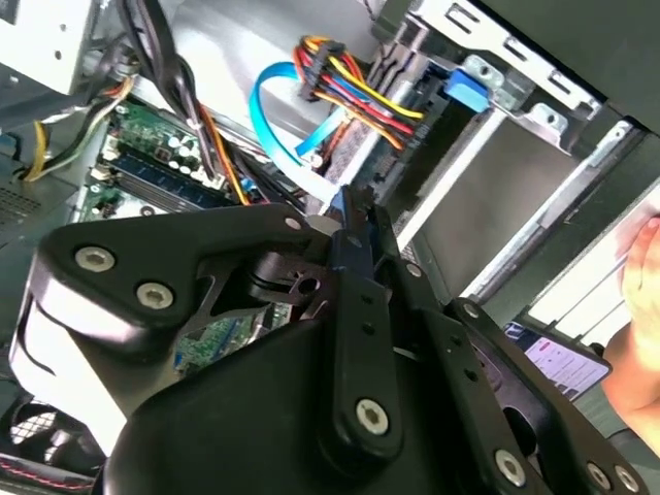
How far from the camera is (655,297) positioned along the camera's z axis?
36.4 cm

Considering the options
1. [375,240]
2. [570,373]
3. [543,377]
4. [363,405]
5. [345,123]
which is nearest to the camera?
[363,405]

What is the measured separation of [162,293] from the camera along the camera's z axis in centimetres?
7.1

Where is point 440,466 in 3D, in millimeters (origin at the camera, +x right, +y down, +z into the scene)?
(19, 38, 70)

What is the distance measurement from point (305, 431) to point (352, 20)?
29.1 centimetres

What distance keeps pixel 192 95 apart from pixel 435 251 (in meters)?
0.19

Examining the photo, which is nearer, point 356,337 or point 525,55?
point 356,337

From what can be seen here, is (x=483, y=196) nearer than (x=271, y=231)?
No

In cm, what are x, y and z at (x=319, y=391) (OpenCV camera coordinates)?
(-0.2, 2.6, 7.1)

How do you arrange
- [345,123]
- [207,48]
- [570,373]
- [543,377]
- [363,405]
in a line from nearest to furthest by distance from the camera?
[363,405]
[543,377]
[345,123]
[207,48]
[570,373]

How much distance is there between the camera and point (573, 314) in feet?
1.38

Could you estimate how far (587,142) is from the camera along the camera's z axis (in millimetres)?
161

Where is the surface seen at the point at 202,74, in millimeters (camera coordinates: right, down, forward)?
(-95, -128, 305)

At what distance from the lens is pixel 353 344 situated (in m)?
0.08

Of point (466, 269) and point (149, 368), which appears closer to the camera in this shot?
point (149, 368)

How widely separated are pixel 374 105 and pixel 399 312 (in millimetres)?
91

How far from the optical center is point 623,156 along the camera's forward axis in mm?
160

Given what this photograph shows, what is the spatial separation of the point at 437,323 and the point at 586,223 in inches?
4.56

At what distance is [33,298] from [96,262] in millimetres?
12

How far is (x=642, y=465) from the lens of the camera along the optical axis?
74.4 cm

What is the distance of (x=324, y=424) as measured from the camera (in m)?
0.06

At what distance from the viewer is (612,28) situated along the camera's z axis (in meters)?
0.14

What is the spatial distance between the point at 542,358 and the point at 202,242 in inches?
17.82
